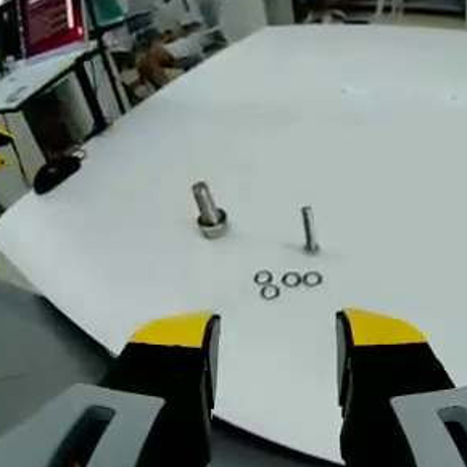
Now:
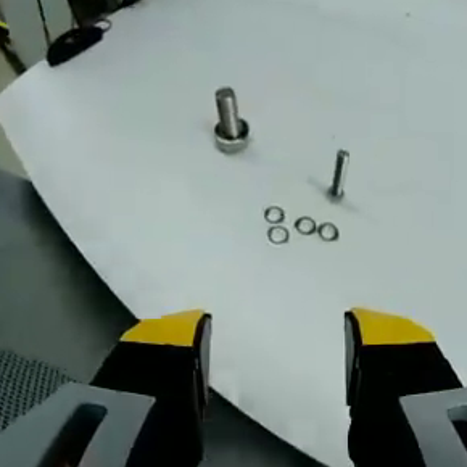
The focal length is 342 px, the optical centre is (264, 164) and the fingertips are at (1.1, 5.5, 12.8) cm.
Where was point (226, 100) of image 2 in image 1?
[201, 193]
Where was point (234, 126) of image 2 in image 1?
[212, 213]
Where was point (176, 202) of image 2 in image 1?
[175, 286]
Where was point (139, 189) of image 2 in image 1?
[140, 283]
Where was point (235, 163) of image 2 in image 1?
[220, 245]
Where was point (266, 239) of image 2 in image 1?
[260, 298]
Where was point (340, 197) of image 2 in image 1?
[316, 249]
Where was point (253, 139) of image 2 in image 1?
[232, 223]
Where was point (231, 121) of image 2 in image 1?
[209, 210]
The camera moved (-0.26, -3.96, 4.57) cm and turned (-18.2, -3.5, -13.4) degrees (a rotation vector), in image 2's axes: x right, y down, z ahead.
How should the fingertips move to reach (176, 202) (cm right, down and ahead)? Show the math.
Match in image 1: (175, 286)
Lens distortion: too large to triangulate
Depth by eye: about 31.1 cm
Right of the camera: about -8.2 cm
Down from the camera: about 3.5 cm
From the fingertips = (right, down, depth) - fingertips = (-8.2, 3.5, 31.1) - (1.1, 5.5, 12.8) = (-9.3, -2.0, 18.3) cm
Between the fingers? no
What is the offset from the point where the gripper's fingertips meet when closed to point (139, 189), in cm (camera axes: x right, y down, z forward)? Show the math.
Match in image 1: (140, 283)
Lens distortion: too large to triangulate
Depth by eye: about 32.3 cm
Right of the camera: about -12.4 cm
Down from the camera: about 2.4 cm
From the fingertips = (right, down, depth) - fingertips = (-12.4, 2.4, 32.3) - (1.1, 5.5, 12.8) = (-13.5, -3.1, 19.5) cm
Between the fingers? no
